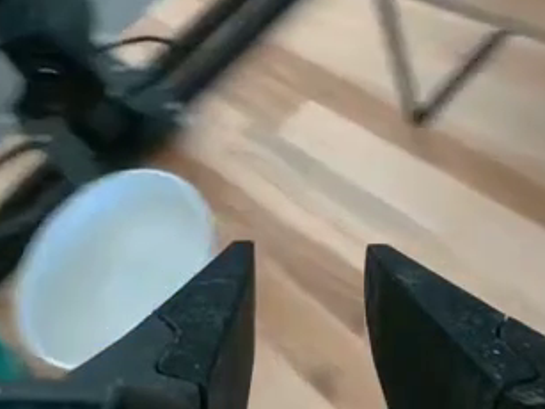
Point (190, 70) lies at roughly 570 millimetres from the camera.
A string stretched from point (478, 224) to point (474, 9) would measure 154 millimetres.
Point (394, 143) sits 456 millimetres from the camera.
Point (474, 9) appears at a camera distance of 302 millimetres.
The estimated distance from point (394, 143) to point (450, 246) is 100 millimetres.
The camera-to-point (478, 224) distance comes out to 397 millimetres.
